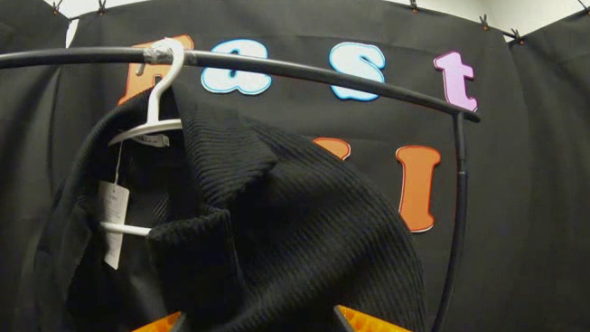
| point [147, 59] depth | 10in |
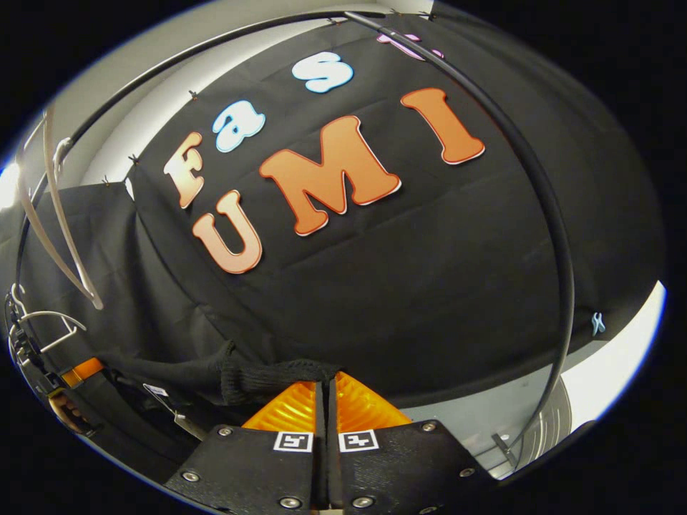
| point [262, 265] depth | 33in |
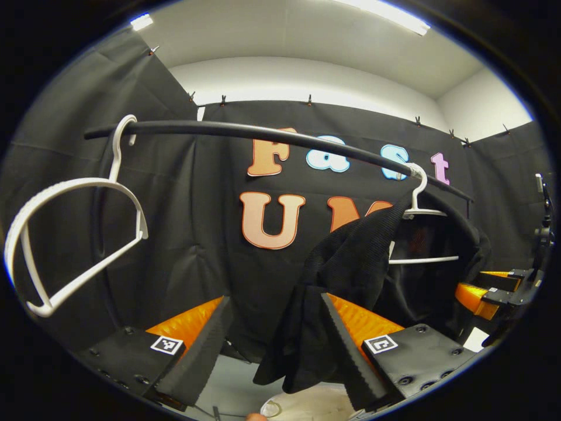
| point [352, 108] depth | 39in |
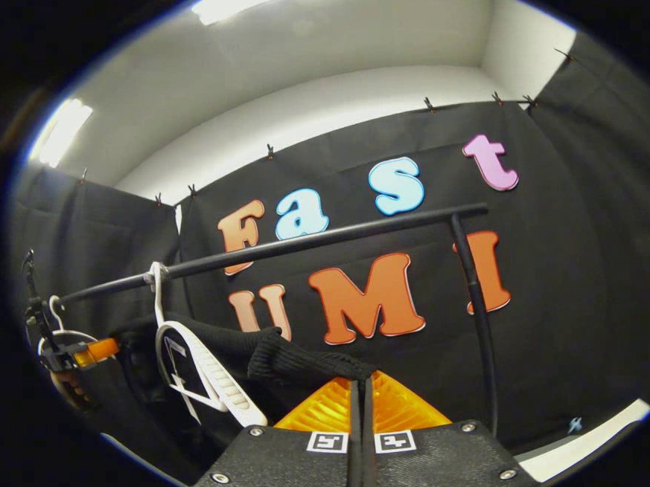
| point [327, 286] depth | 35in |
